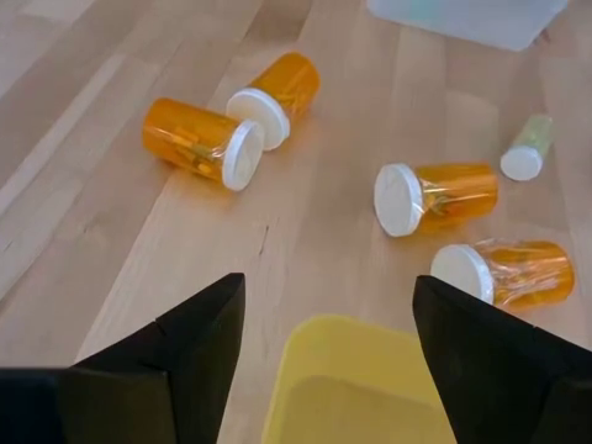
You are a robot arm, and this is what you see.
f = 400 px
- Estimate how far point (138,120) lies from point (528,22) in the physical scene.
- 14.6 in
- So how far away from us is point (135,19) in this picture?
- 14.3 in
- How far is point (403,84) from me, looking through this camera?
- 14.1 in
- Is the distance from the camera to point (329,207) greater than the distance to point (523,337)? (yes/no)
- yes
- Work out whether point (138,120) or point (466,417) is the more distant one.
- point (138,120)
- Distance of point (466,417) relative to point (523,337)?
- 0.9 in
